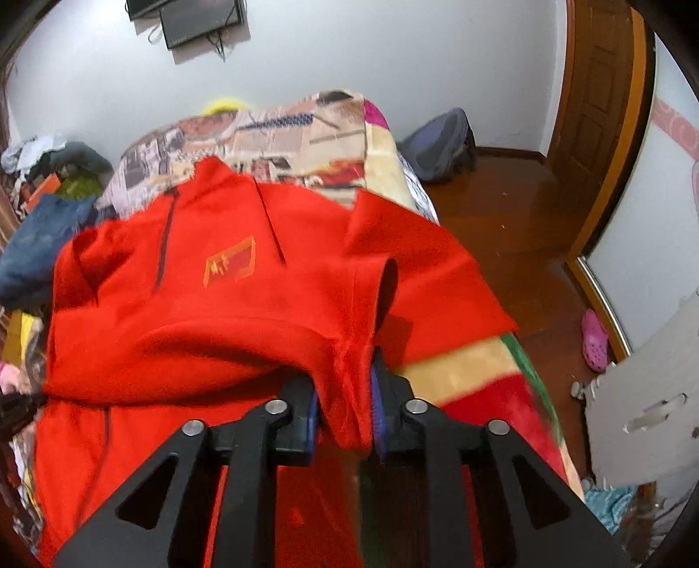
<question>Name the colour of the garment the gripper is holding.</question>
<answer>The garment is red.</answer>
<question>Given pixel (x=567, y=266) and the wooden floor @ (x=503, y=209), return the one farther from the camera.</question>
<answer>the wooden floor @ (x=503, y=209)</answer>
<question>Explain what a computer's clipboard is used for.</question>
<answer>It temporarily holds copied or cut content so that it can be pasted somewhere else.</answer>
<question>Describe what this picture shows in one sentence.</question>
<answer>A two-fingered gripper holds part of a red garment spread over a bed in a room with a wooden floor, a grey bag and a doorway.</answer>
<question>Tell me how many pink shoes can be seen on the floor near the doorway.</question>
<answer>There is one pink shoe.</answer>
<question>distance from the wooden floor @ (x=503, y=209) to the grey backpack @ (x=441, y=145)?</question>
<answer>43.5cm</answer>
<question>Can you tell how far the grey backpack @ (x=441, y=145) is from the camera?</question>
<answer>109.0cm</answer>
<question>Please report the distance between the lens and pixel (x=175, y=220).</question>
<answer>29.1cm</answer>
